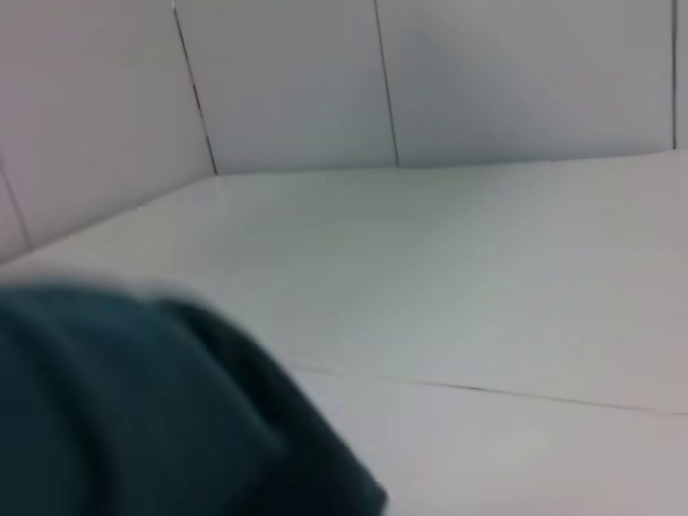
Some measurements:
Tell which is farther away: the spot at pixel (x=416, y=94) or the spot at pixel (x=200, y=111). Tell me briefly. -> I'd go with the spot at pixel (x=200, y=111).
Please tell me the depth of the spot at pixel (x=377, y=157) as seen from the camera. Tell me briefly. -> Maybe 1058 mm.
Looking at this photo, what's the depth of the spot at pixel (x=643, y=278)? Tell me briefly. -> I'd say 516 mm.
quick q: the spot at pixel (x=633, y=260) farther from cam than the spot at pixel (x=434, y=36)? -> No.
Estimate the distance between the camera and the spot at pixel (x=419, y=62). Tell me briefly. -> The spot at pixel (x=419, y=62) sits about 959 mm away.
